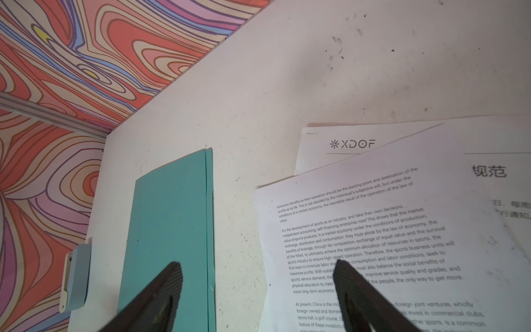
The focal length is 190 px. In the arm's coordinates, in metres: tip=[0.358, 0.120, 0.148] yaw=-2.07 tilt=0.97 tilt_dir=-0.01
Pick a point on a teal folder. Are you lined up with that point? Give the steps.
Teal folder: pixel (172, 218)
Where the gripper would land if it went straight down: (324, 253)
Offset right in the picture ≈ -0.280 m
Offset up in the picture ≈ 0.050 m
Picture right, in the arm's axes = (cos(yaw), sin(yaw)) = (cos(-2.07), sin(-2.07)) = (-0.479, -0.878)
Picture up, in the arm's axes = (-sin(yaw), cos(yaw)) = (0.878, -0.479)
Move = offset right × picture right + offset up × picture up = -0.280 × (-0.479, -0.878) + 0.050 × (0.878, -0.479) = (0.178, 0.222) m
Goal = tip + move = (0.358, 0.120) + (0.178, 0.222) = (0.536, 0.342) m
Distance to move = √(0.178² + 0.222²) = 0.285 m
Lined up (within 0.02 m)? 0.285 ≥ 0.02, so no
